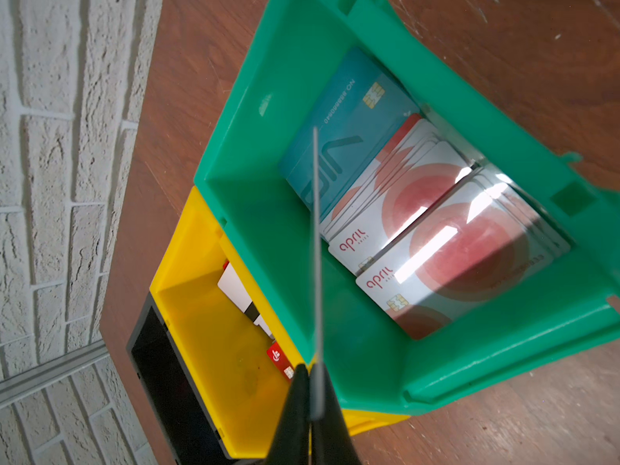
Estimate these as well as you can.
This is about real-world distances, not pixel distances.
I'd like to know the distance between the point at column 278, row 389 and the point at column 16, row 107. 380 mm
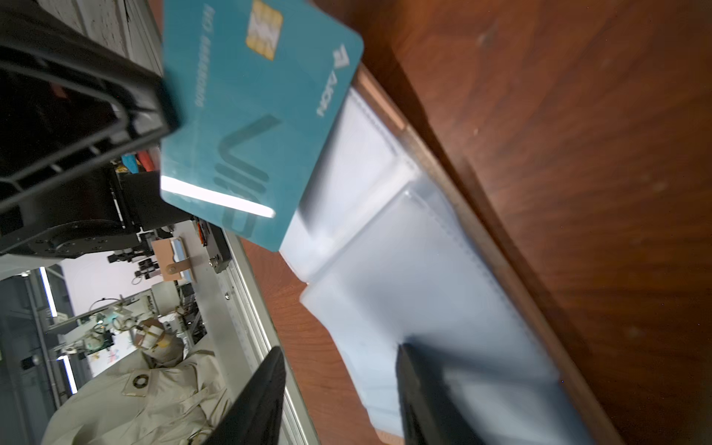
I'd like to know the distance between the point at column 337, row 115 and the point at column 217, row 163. 51 mm
